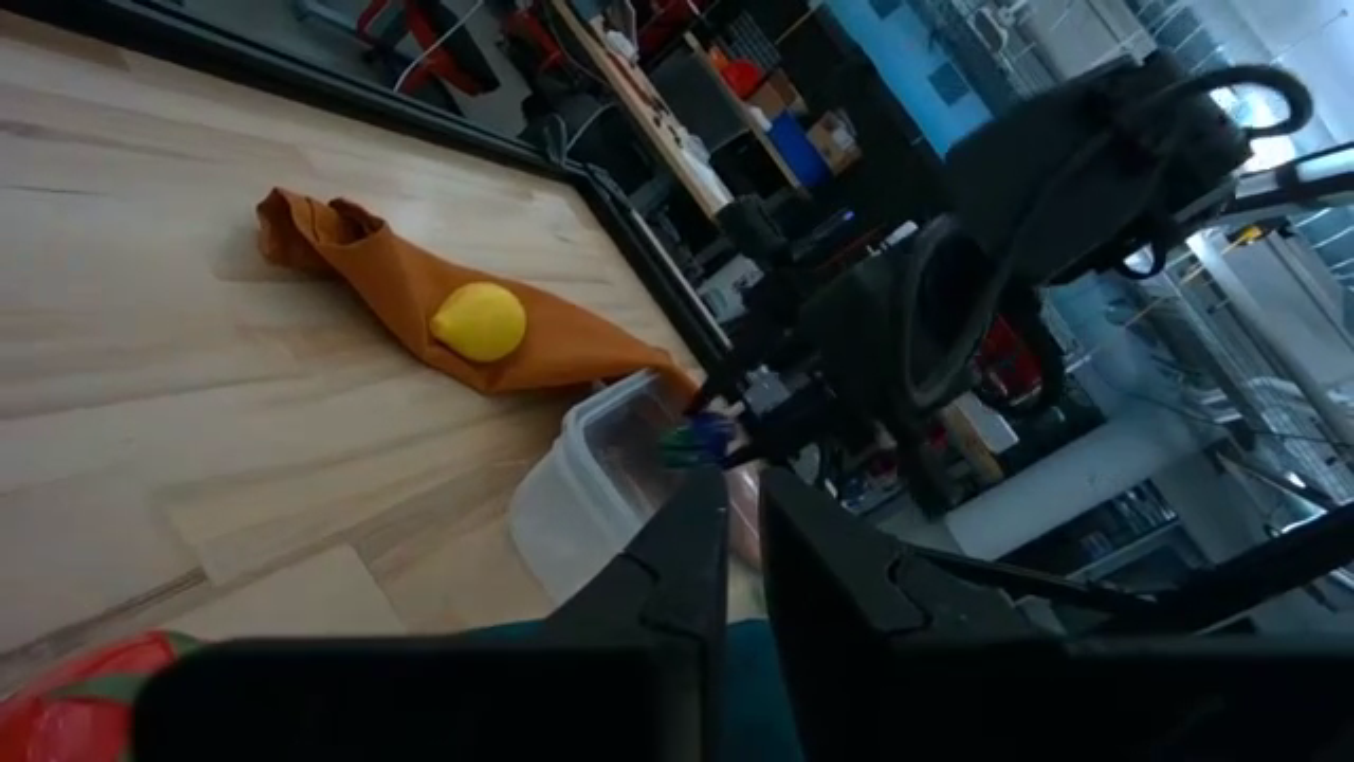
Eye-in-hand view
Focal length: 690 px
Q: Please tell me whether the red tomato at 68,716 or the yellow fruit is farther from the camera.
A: The yellow fruit
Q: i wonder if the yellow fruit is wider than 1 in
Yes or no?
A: Yes
